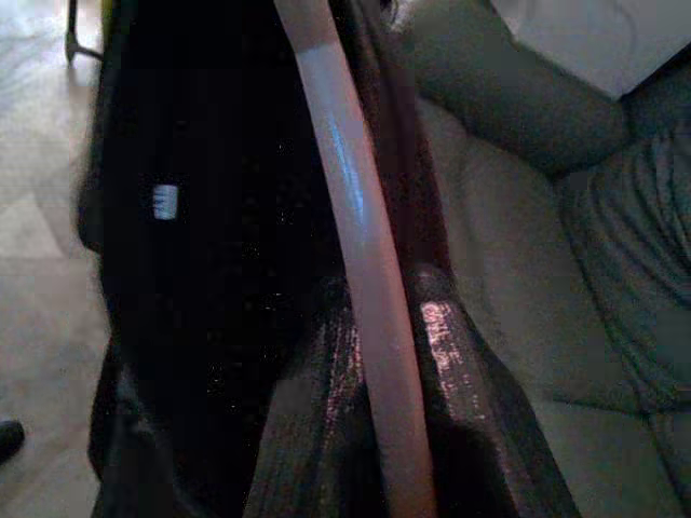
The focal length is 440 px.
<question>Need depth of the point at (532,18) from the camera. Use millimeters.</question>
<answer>778 mm</answer>
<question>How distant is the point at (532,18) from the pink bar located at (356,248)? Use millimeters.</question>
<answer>905 mm</answer>
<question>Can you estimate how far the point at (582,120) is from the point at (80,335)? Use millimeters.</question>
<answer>1042 mm</answer>
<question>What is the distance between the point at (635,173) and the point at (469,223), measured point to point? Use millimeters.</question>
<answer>355 mm</answer>
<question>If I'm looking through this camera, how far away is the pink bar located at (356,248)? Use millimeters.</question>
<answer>60 mm</answer>
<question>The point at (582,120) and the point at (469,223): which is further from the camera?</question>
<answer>the point at (582,120)</answer>
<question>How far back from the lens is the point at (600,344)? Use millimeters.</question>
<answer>693 mm</answer>
